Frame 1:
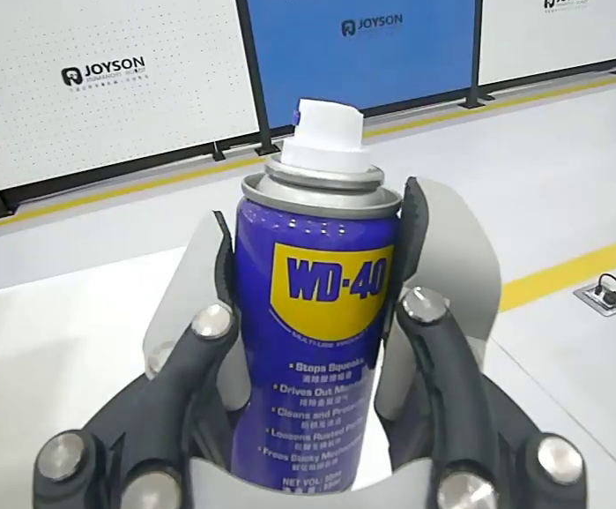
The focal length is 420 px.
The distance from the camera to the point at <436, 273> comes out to 91 mm.
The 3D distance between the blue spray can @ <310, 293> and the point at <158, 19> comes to 2376 mm.
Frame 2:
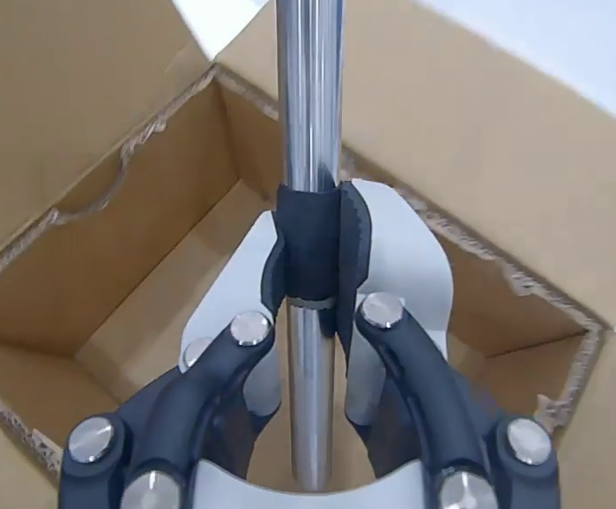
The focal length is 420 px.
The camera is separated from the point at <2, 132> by 232 mm.
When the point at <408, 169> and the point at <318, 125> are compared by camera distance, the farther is the point at <408, 169>.
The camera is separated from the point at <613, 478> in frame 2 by 205 mm.
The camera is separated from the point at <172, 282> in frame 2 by 392 mm.
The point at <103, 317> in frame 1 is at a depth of 456 mm.
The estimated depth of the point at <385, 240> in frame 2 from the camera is 95 mm.
